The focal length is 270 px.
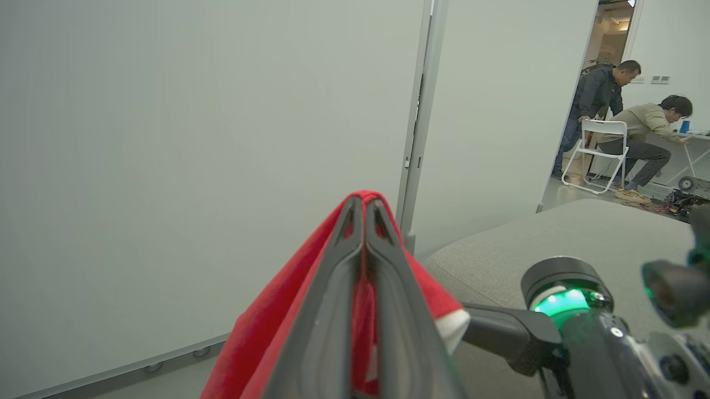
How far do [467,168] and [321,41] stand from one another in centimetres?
68.8

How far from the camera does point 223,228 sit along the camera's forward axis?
56.9 cm

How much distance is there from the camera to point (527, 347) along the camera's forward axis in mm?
120

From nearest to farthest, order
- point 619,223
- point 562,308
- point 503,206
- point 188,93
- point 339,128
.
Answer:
point 562,308, point 188,93, point 339,128, point 619,223, point 503,206

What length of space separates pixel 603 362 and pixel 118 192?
61.7 cm

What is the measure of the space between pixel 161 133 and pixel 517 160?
1.265 meters

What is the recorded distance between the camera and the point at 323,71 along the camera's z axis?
0.583 m

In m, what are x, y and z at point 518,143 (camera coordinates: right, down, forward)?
(0.689, -0.204, 1.133)

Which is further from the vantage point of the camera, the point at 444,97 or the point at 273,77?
the point at 444,97

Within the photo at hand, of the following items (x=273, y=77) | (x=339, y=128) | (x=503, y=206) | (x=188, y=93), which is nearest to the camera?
(x=188, y=93)

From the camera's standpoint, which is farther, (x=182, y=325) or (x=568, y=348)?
(x=182, y=325)

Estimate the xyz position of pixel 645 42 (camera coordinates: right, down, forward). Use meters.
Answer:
(3.190, -1.646, 2.756)

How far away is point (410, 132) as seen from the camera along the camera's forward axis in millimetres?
792

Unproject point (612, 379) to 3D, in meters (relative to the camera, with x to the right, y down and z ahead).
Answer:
(0.099, 0.072, 0.097)

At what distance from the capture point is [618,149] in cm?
263.6

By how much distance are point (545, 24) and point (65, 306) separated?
158.3 centimetres

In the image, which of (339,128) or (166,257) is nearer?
(166,257)

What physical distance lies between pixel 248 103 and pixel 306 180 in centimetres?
21.2

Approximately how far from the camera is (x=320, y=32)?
21.71 inches

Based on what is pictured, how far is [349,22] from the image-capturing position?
578mm

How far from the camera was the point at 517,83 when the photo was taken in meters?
1.001

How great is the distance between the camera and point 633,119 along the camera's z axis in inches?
101.86

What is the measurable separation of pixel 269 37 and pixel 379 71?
273mm
